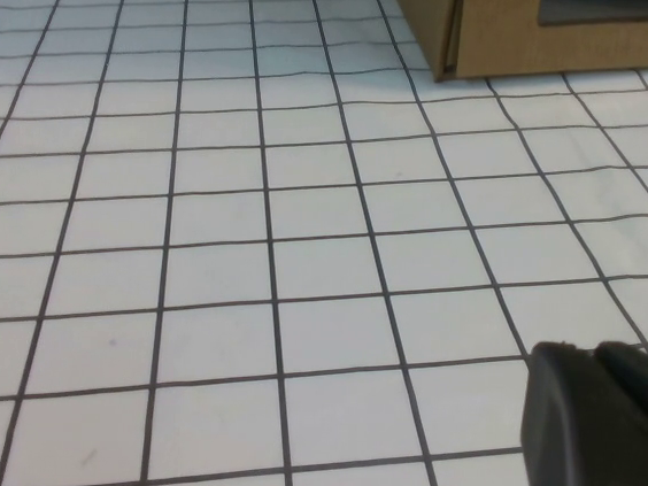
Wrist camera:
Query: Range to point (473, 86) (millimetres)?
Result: 423
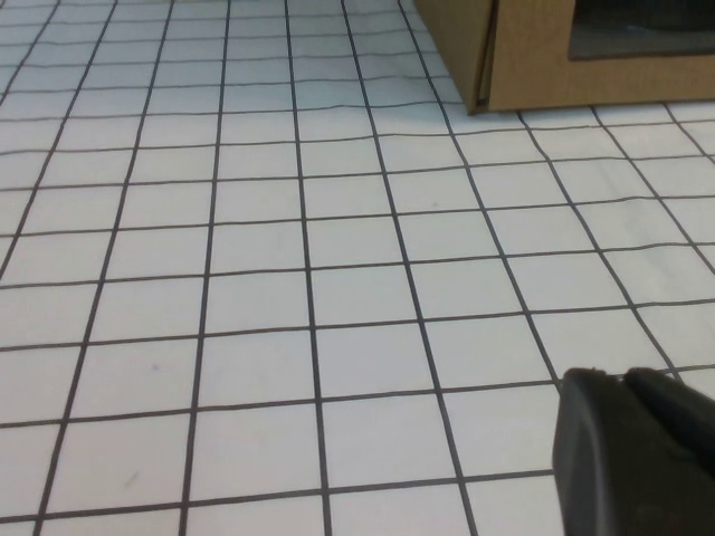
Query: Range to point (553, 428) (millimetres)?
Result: 253
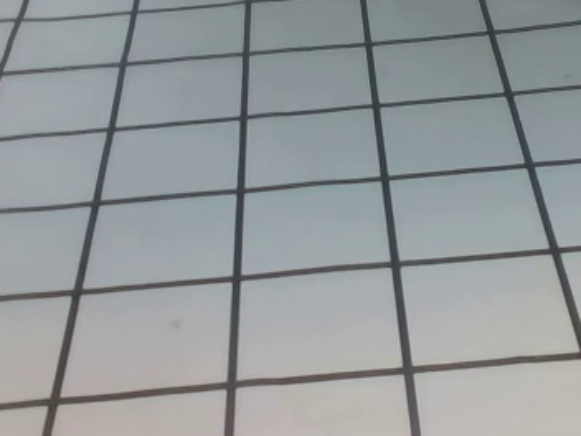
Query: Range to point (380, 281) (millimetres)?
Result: 289
